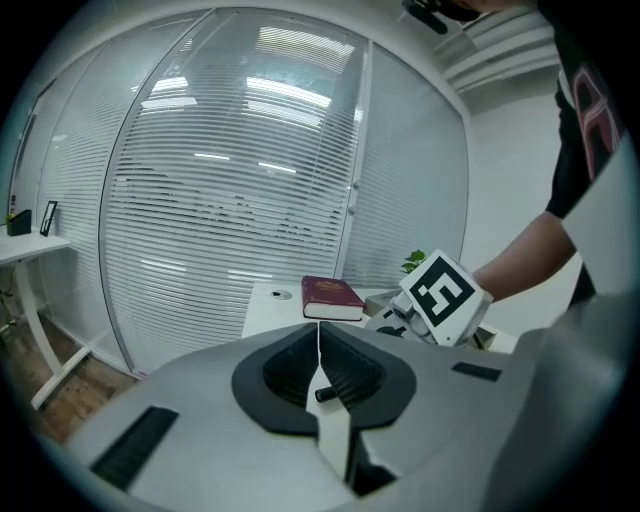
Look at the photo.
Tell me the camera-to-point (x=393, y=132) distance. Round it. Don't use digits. sixty centimetres
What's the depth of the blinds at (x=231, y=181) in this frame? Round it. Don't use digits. forty-four centimetres
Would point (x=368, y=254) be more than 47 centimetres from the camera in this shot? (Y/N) Y
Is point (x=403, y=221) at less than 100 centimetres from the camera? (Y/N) Y
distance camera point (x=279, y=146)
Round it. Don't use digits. forty-seven centimetres
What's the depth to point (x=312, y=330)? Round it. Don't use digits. ten centimetres
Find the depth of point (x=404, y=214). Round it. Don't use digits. sixty-nine centimetres
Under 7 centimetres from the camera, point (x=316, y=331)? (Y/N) N
